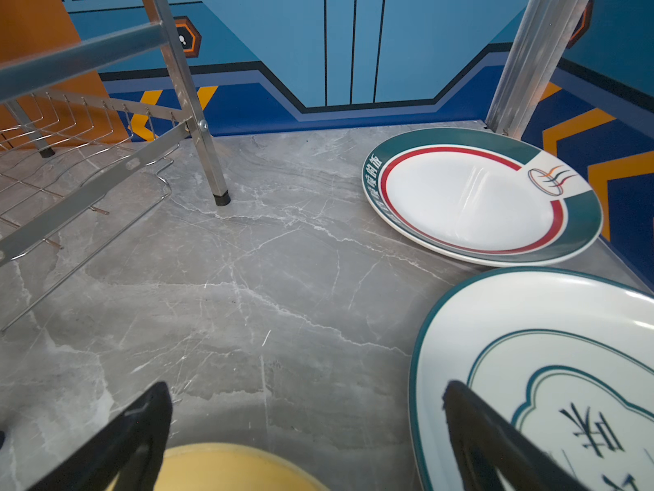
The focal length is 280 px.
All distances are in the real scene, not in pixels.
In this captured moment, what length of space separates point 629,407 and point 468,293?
9.1 centimetres

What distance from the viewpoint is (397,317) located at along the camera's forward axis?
20.5cm

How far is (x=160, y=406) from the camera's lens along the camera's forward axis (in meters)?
0.086

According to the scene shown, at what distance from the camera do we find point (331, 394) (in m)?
0.171

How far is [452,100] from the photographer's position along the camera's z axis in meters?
0.428

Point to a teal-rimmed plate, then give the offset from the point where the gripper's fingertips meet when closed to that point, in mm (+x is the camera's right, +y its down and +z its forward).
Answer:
(561, 340), offset (156, 8, 93)

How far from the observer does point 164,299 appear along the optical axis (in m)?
0.212

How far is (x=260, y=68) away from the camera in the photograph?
37.6 cm

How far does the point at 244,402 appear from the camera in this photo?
0.167 metres

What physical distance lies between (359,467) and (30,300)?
278 millimetres

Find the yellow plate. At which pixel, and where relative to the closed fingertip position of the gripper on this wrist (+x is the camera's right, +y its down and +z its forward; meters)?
(221, 467), offset (-0.042, 0.050, 0.034)

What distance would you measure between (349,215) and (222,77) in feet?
0.916

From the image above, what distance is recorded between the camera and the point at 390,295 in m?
0.217

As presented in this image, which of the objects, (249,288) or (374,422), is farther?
(249,288)

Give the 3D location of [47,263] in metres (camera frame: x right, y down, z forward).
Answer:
(-0.260, 0.016, 0.237)

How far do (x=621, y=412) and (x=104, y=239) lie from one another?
39.9cm

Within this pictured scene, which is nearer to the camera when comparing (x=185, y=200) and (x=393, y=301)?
(x=393, y=301)

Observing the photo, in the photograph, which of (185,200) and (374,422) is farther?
(185,200)

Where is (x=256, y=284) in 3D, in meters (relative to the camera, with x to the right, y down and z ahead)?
(-0.059, 0.029, 0.223)
